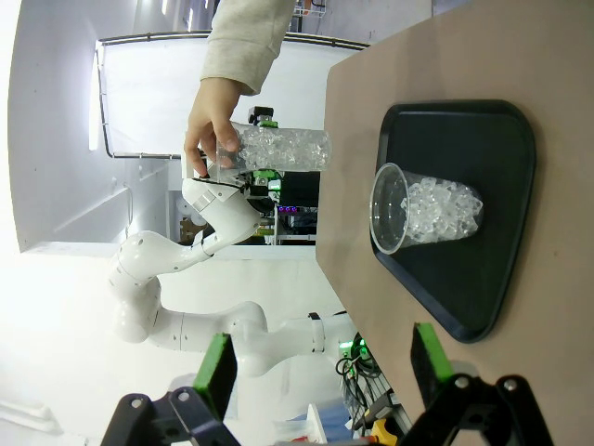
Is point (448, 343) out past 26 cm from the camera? yes
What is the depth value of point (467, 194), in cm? approximately 32.0 cm
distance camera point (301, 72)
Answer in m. approximately 2.170 m
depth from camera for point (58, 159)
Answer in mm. approximately 2293 mm
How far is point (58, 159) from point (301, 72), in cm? approximately 213.1 cm
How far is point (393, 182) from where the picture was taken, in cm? approximately 34.8 cm
